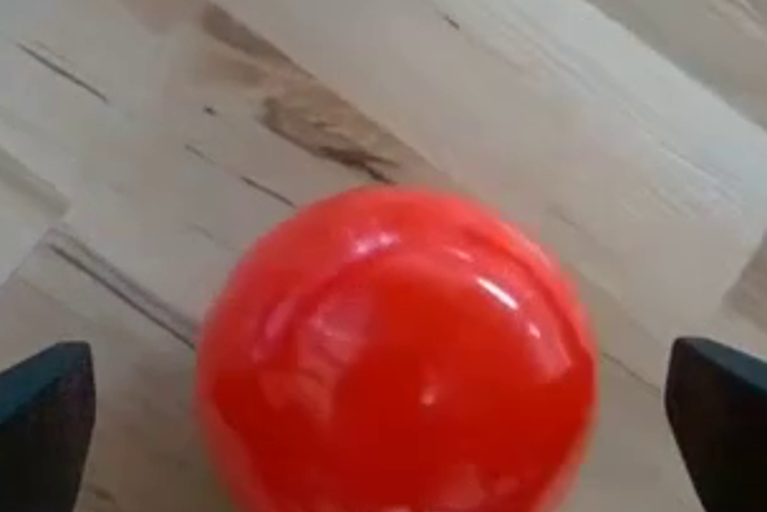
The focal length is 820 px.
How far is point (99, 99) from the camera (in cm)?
14.3
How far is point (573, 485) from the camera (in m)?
0.136
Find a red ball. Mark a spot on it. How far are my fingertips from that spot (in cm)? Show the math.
Where the fingertips would meet: pixel (383, 374), depth ≈ 10.9 cm
Red ball: pixel (392, 384), depth ≈ 9.6 cm
Forward = object depth - fingertip depth = 9.6 - 10.9 = -1.3 cm
Right of the fingertips ≈ 0.0 cm
Down from the fingertips ≈ -0.1 cm
Total distance = sqrt(forward^2 + right^2 + down^2) = sqrt((-1.3)^2 + 0.0^2 + (-0.1)^2) = 1.3 cm
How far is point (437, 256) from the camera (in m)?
0.101
